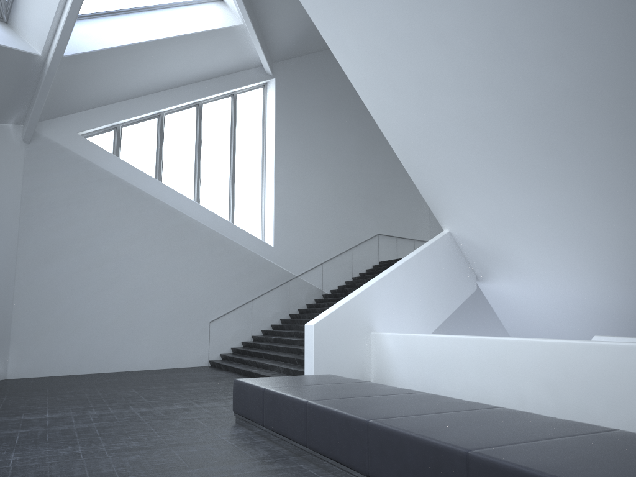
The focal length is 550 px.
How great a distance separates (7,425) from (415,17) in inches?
333

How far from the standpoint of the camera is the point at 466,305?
2165 cm

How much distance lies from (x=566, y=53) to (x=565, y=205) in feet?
11.7

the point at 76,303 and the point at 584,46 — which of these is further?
the point at 76,303

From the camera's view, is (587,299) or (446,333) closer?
(587,299)

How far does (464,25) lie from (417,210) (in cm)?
1546

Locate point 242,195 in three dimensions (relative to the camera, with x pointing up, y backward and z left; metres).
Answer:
(1.43, -18.26, 2.50)

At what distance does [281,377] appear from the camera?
24.6ft

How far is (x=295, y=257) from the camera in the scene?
18707mm

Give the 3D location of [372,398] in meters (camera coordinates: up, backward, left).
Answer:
(-1.62, -5.58, -0.55)

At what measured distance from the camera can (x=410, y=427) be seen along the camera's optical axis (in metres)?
4.12

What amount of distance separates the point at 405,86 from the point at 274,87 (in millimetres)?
8998

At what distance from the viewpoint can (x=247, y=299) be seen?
678 inches

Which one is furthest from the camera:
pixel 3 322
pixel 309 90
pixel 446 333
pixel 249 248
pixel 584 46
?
pixel 446 333

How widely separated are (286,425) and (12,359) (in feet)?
31.6

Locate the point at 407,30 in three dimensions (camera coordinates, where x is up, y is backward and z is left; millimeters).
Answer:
(3560, -9437, -1538)

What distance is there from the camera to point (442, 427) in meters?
4.10

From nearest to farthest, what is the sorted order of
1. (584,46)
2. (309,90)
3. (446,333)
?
(584,46)
(309,90)
(446,333)

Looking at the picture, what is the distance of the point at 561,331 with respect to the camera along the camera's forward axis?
1488cm

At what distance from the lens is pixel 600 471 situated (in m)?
2.92

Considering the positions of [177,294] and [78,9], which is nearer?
[78,9]

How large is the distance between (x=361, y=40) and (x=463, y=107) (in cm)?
239

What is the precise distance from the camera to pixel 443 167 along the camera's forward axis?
12.3 metres
